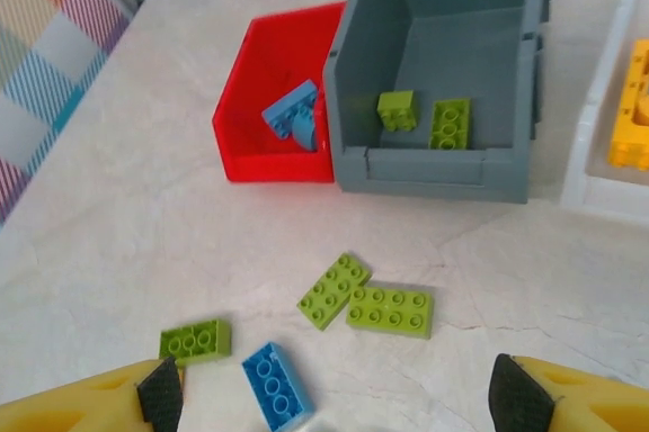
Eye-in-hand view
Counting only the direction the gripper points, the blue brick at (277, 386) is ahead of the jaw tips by 189 millimetres.
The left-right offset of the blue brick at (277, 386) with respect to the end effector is 42 millimetres to the left.
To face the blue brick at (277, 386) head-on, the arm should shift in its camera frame down.
